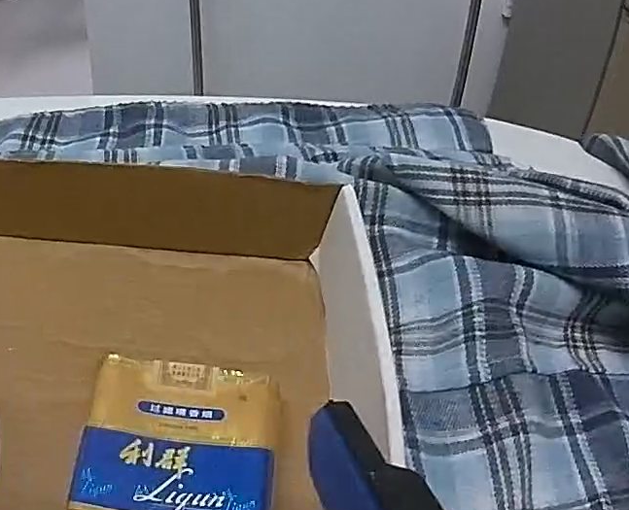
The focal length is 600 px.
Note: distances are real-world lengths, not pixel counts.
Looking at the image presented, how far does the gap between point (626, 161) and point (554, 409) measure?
20.2 cm

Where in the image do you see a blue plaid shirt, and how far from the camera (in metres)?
(588,336), 0.239 metres

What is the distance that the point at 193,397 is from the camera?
0.555ft

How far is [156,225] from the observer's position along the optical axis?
0.226m

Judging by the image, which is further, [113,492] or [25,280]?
[25,280]

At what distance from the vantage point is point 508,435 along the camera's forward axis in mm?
197

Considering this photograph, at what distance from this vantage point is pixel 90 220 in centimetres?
22.2

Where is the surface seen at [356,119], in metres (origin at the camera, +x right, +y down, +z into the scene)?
(0.025, -0.075, 0.332)

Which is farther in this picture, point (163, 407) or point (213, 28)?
point (213, 28)

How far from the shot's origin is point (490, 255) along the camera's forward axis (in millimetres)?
250

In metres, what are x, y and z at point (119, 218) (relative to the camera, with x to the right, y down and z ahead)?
(-0.075, -0.014, 0.222)

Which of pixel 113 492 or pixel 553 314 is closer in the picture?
pixel 113 492

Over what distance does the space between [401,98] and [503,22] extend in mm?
307

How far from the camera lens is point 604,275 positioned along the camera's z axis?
0.733ft

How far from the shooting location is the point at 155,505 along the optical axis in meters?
0.142

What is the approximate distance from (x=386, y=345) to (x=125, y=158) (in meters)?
0.174

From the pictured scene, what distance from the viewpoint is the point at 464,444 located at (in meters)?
0.195

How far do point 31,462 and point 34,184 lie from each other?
107 millimetres
